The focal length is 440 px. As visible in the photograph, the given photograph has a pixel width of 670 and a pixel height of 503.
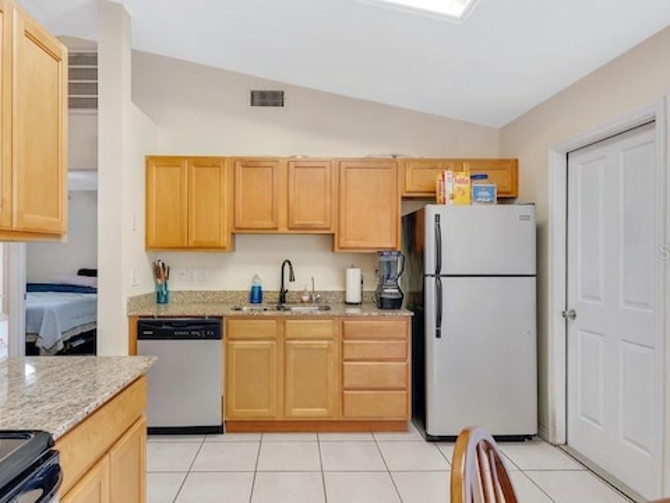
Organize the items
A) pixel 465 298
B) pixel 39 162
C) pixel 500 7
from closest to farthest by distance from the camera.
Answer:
1. pixel 39 162
2. pixel 500 7
3. pixel 465 298

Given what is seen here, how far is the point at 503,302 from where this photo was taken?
329 cm

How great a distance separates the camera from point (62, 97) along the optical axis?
1772 millimetres

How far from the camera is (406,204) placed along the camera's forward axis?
158 inches

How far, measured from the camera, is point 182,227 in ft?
11.5

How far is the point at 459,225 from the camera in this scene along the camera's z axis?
327cm

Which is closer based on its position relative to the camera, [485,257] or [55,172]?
[55,172]

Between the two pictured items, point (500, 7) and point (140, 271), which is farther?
point (140, 271)

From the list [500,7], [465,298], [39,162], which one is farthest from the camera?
[465,298]

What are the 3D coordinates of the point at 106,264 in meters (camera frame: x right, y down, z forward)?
(-1.60, 0.09, 2.97)

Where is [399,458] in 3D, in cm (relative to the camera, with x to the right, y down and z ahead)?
(42, 138, 298)

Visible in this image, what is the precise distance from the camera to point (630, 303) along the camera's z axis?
2.70 metres

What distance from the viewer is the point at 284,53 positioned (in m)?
3.34

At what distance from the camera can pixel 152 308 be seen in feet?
11.0

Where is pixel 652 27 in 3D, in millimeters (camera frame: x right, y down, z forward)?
(1578, -1120, 2355)

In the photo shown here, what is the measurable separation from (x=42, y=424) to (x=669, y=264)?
273 centimetres

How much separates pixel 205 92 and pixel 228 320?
2058 mm

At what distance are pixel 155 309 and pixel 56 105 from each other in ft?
6.20

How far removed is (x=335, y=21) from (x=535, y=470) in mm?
3087

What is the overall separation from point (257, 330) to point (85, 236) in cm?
450

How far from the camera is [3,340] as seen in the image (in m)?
1.72

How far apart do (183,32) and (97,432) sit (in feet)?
9.76
